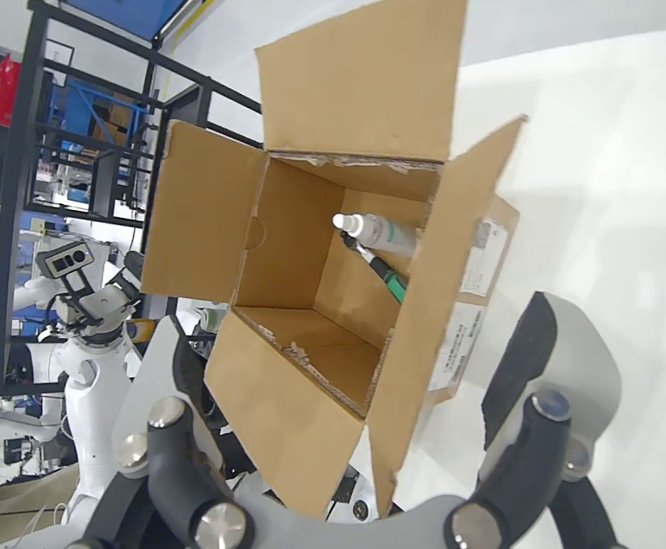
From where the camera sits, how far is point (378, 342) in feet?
1.628

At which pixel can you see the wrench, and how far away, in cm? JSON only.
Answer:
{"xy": [386, 276], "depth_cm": 46.5}

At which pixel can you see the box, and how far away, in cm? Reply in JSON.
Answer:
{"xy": [290, 246], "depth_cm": 56.1}

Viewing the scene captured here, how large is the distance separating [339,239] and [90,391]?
17.89 inches

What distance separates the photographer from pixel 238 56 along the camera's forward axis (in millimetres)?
2627

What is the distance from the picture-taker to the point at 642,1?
772mm

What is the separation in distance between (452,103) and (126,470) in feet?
0.891

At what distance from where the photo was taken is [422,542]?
0.179 ft

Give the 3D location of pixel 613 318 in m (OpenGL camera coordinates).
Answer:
(0.263, -0.044, -0.292)

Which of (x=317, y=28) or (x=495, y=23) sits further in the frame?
(x=495, y=23)

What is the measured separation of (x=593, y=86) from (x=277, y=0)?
265.9 centimetres

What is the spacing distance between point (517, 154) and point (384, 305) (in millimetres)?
262

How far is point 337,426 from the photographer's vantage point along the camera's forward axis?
31.6cm

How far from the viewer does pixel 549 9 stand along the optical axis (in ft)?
3.147

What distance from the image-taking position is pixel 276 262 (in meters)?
0.556

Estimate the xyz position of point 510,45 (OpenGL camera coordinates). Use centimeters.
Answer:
(57.7, 74.9, -105.0)

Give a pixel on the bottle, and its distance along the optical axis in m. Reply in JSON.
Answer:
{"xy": [375, 233], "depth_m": 0.395}

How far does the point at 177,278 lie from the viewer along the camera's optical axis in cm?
49.1

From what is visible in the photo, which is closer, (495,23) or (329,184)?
(329,184)
